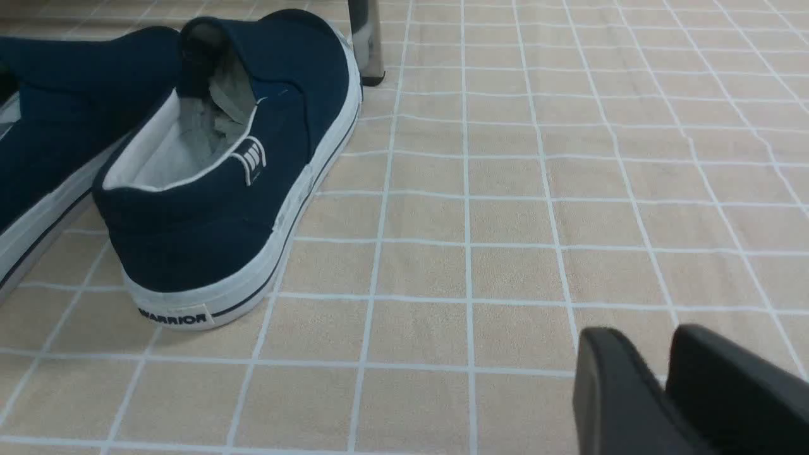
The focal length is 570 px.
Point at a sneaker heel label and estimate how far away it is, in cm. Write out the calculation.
Position in the image: (189, 315)
Edges: (142, 315), (210, 314)
Size in the image = √((210 − 142)² + (315 − 314)²) = 68 px
Actual size ≈ 3.2 cm
Depth = focal length × actual size ÷ size in the image = 570 × 3.2 ÷ 68 = 26.8 cm
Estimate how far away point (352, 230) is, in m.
0.31
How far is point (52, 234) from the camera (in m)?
0.31
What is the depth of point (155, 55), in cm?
36.1
